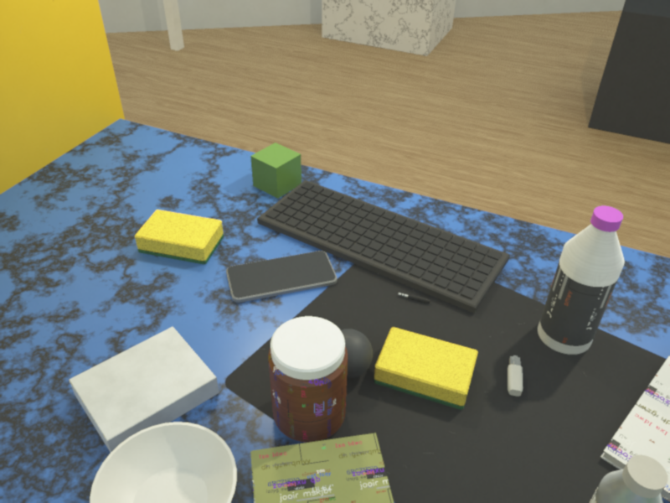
<question>Quick one: depth of the box at column 144, row 387, in cm? Answer in a sentence.</question>
<answer>The z-distance from the camera to the box at column 144, row 387 is 66.6 cm.</answer>
<question>Compute the norm of the vector from the surface at column 432, row 201 to the plug at column 514, row 376. Give it in cm. Answer in a sentence.</question>
<answer>The estimated distance from the plug at column 514, row 376 to the surface at column 432, row 201 is 37.6 cm.</answer>
<question>How far away from the viewer does the plug at column 514, row 376 sit, in cm? Answer in a sentence.</question>
<answer>The range from the camera to the plug at column 514, row 376 is 70.4 cm.</answer>
<question>Let me know the depth of the keyboard at column 389, row 244. Give it in cm. Answer in a sentence.</question>
<answer>The keyboard at column 389, row 244 appears at a camera distance of 88.4 cm.</answer>
<question>What distance separates the block at column 276, row 169 from the camera, in cm? Answer in a sentence.</question>
<answer>The camera sees the block at column 276, row 169 at a depth of 96.7 cm.</answer>
<question>Along the viewing direction, how far away is the surface at column 664, row 367, in cm? Answer in a sentence.</question>
<answer>The range from the camera to the surface at column 664, row 367 is 71.9 cm.</answer>
